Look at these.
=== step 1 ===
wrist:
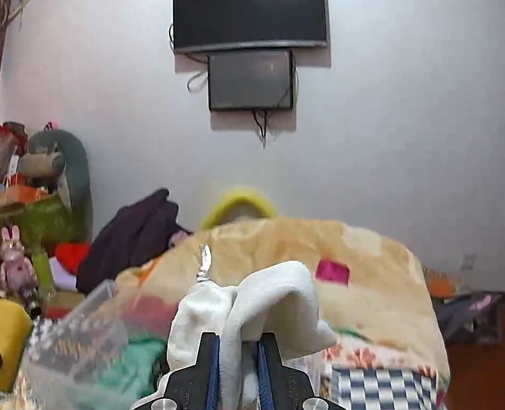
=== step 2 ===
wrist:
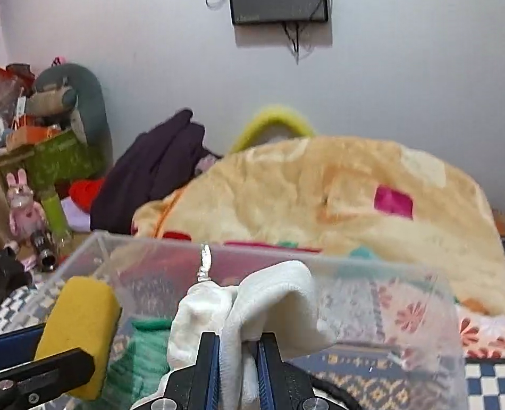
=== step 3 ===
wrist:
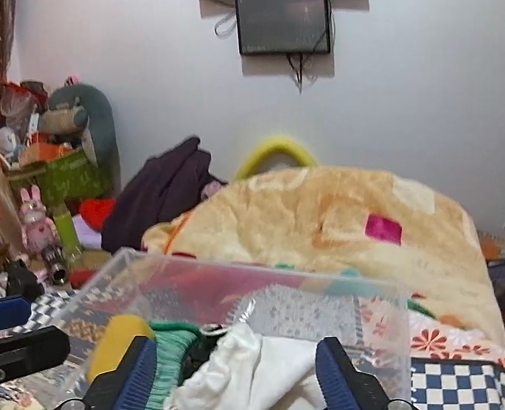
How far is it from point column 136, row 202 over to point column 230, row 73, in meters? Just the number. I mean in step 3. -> 0.90
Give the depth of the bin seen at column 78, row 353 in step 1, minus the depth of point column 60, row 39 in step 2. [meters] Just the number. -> -1.18
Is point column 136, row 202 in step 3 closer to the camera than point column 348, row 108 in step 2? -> yes
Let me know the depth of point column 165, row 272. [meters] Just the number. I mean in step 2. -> 0.24
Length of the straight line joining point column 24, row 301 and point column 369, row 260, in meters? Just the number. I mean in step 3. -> 0.53
